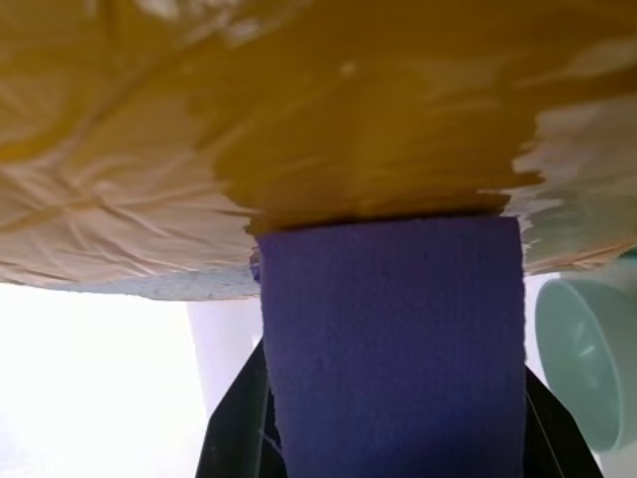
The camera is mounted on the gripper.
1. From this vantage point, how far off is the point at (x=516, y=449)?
5.9 cm
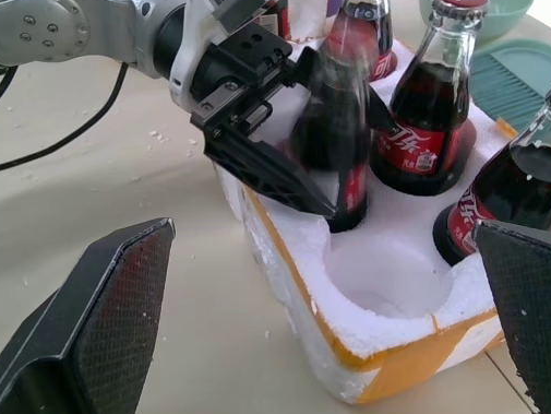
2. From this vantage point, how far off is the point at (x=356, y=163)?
24.7 cm
